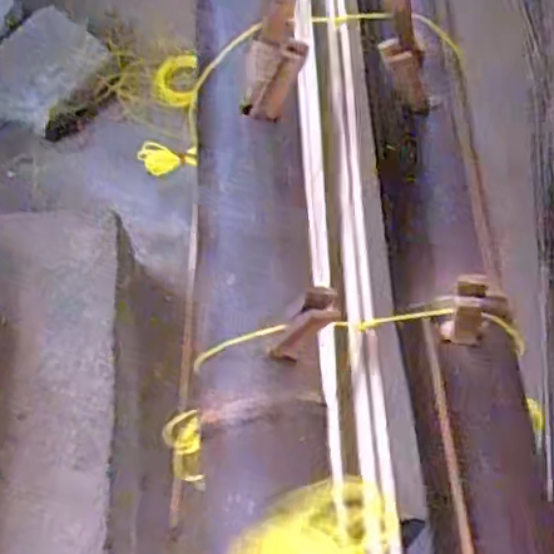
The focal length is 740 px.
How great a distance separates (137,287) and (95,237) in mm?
96

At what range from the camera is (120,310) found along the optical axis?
3.640 ft

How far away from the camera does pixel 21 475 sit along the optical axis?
98.2cm

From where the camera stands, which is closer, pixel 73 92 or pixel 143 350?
pixel 143 350

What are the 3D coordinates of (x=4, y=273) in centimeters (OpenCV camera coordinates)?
(-37.4, -0.5, 105.0)

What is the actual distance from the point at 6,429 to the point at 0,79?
74.4 centimetres

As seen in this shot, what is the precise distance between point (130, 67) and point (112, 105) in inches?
3.70

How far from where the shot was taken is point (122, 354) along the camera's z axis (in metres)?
1.087

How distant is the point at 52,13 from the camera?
1.408 meters

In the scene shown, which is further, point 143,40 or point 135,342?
point 143,40

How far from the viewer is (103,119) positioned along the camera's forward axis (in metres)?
1.506

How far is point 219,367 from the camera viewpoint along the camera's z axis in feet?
1.192

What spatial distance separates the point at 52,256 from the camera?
1.086 m

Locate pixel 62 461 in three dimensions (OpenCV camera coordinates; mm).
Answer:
(-281, 242, 1003)

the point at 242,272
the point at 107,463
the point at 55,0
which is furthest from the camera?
the point at 55,0

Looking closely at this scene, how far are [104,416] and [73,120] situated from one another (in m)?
0.658

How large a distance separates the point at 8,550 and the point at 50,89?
87.8cm

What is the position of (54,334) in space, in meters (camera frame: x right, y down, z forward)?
(-0.306, 0.078, 1.051)

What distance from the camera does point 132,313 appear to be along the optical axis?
1.116 m

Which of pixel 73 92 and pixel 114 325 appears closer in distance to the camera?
pixel 114 325

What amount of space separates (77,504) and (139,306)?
292 millimetres

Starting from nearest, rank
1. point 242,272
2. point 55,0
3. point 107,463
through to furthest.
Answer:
1. point 242,272
2. point 107,463
3. point 55,0

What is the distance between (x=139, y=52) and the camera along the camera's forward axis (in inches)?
56.43
